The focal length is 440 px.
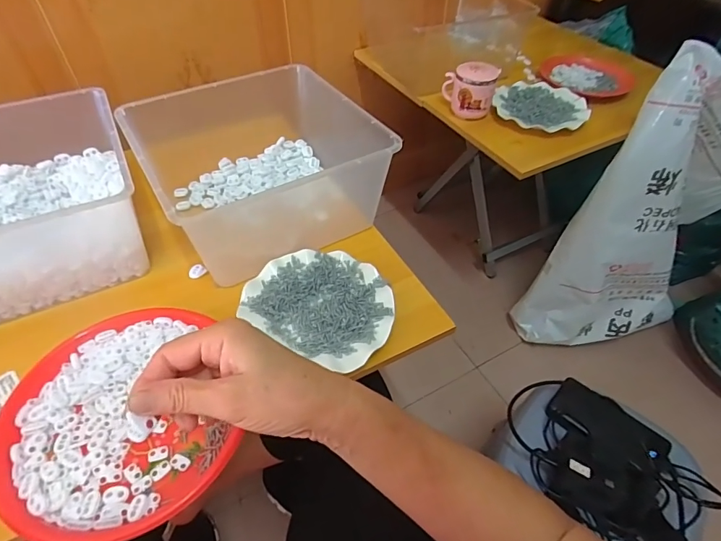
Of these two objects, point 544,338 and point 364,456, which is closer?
point 364,456

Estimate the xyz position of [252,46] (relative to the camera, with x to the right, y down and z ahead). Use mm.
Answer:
(-224, -462, 902)

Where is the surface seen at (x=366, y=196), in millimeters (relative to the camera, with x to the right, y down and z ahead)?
(8, -102, 600)

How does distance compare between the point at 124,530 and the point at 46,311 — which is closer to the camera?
the point at 124,530

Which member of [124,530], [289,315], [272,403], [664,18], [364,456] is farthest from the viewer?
[664,18]

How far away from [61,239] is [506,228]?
0.952 meters

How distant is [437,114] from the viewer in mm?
875

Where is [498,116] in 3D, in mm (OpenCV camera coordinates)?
(261, -291, 824)

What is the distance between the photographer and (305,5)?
2.969 feet

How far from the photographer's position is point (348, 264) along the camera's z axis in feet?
1.896

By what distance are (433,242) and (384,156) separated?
2.674ft

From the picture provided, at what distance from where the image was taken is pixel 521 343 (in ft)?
3.532

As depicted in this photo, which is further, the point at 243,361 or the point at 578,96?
the point at 578,96

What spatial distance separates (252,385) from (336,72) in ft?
3.085

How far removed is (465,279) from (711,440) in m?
0.660

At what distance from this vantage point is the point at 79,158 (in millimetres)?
661

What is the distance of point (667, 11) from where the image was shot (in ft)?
3.405

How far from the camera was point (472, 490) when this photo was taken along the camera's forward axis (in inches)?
11.89

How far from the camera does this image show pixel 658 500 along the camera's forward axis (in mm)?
538

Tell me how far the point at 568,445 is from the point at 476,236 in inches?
27.25

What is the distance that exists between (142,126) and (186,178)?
99 mm

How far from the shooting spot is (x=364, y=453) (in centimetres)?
29.3

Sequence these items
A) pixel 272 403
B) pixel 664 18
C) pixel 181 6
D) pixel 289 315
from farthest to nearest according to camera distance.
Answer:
1. pixel 664 18
2. pixel 181 6
3. pixel 289 315
4. pixel 272 403
